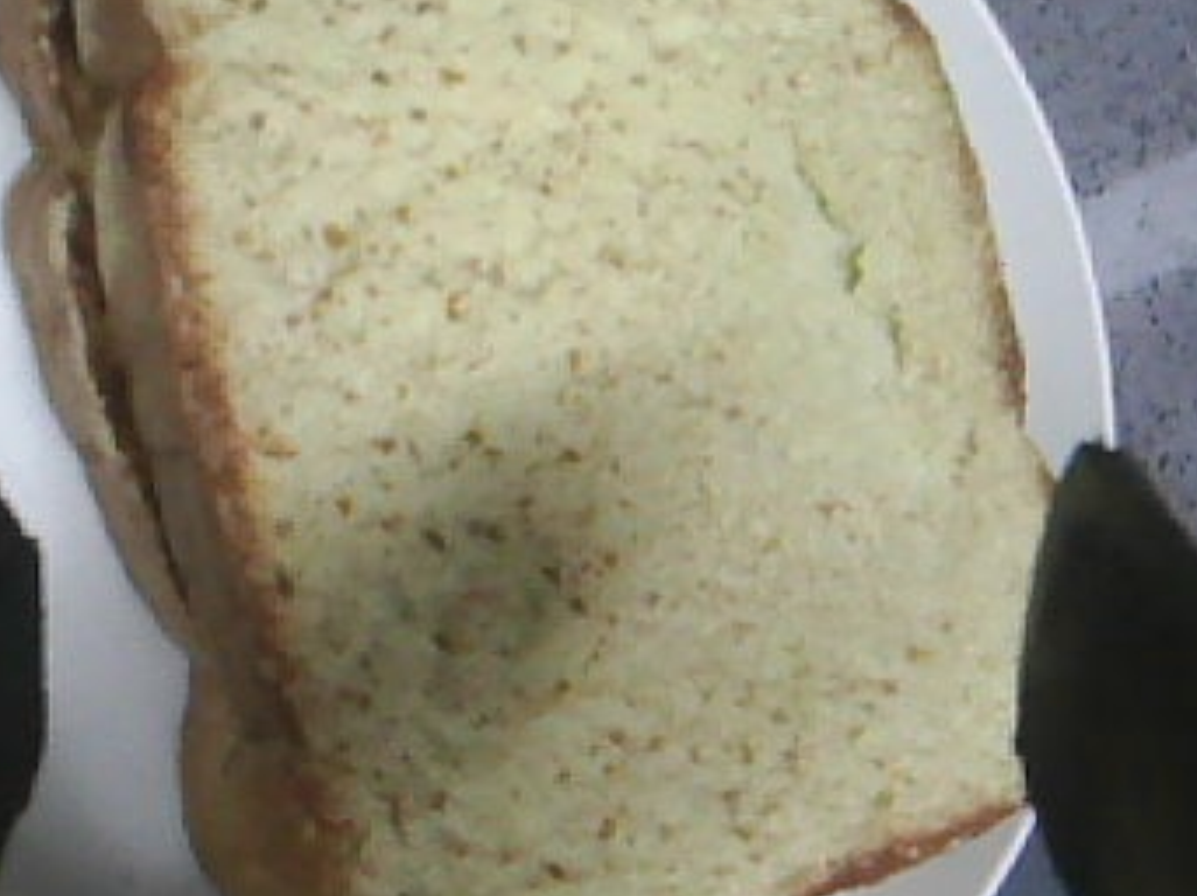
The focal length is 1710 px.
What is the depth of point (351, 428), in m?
0.172
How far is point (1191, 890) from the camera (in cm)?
9.2
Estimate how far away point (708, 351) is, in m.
0.195
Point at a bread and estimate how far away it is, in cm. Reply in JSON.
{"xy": [505, 260], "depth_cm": 18.3}
